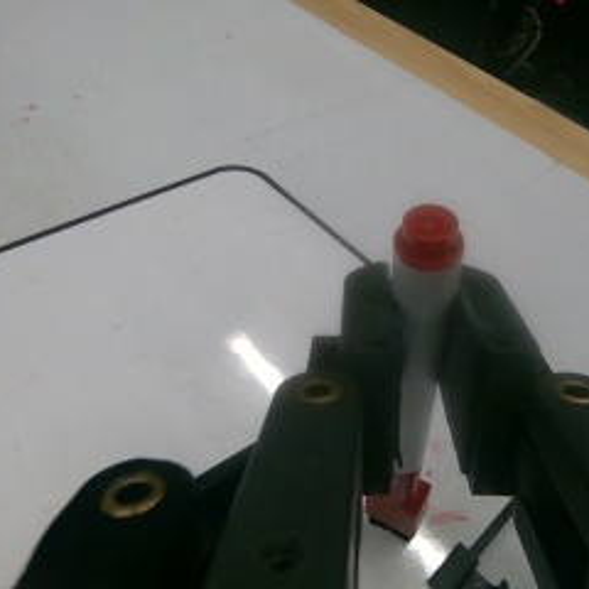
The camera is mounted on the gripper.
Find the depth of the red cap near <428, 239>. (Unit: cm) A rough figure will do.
Around 9 centimetres
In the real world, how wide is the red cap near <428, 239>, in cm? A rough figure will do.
Around 1 centimetre
